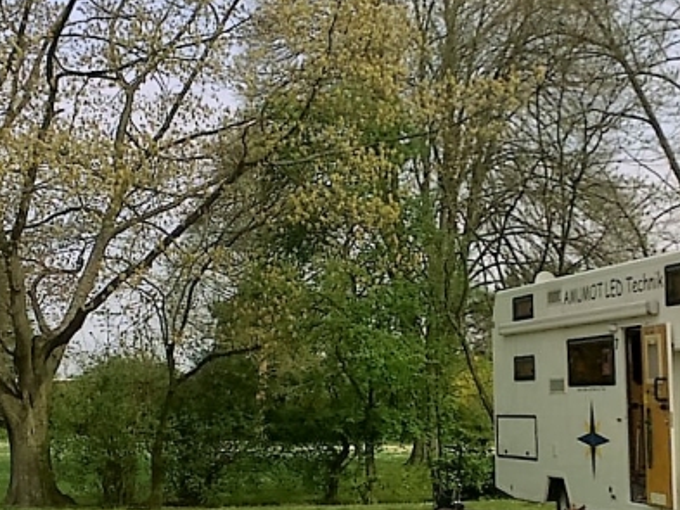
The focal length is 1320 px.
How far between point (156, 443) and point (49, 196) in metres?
8.41

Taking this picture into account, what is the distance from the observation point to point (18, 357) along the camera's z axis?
74.9ft

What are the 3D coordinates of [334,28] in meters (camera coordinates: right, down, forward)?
(-0.08, -3.55, 20.52)

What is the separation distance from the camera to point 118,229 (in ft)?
68.5

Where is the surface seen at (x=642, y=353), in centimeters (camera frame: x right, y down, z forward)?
(320, 104, 1382)

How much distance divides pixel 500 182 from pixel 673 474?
16.8 meters

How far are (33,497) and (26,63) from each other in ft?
25.0

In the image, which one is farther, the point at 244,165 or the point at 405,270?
the point at 405,270

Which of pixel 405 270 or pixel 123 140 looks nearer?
pixel 123 140

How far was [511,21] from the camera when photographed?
28941mm

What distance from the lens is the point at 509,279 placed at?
96.7 feet

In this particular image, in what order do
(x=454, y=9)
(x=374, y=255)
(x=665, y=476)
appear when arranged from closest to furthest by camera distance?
(x=665, y=476)
(x=374, y=255)
(x=454, y=9)

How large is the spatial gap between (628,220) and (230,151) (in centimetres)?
1016

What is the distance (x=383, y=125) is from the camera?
2211 cm

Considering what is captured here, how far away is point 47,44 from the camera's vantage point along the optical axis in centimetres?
2051

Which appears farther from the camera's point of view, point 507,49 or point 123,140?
point 507,49

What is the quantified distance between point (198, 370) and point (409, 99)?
7445 millimetres

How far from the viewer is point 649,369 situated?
44.7 feet

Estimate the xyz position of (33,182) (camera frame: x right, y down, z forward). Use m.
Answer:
(-4.30, -1.03, 18.75)

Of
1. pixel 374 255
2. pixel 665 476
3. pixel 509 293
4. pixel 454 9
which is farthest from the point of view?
pixel 454 9

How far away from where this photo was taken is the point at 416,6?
99.2ft

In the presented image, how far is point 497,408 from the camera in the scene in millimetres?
17911

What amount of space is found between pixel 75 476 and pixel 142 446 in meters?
1.52
